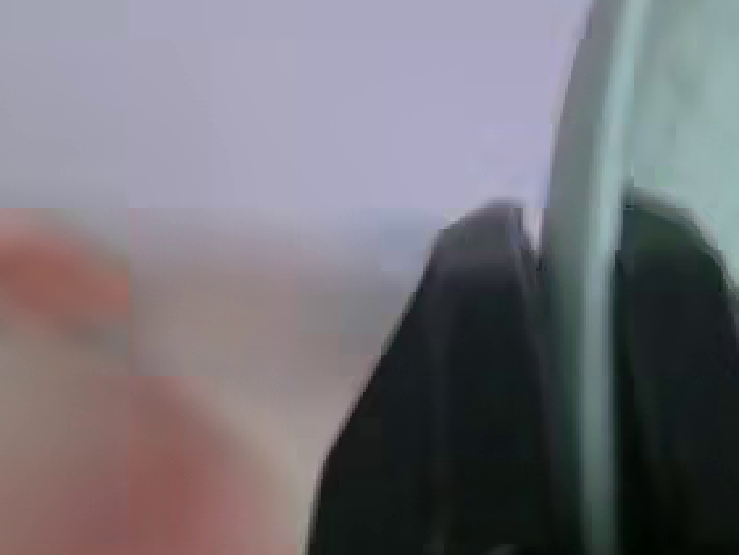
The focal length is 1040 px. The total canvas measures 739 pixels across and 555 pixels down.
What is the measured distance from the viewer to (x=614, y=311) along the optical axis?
7.3 cm

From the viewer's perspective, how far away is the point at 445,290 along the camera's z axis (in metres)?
0.072

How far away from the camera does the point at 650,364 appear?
0.223 feet

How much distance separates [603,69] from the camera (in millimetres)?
76

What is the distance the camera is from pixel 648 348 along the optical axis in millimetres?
69

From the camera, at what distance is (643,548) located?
66 millimetres

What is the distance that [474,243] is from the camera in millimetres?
75

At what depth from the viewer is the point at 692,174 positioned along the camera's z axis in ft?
0.371
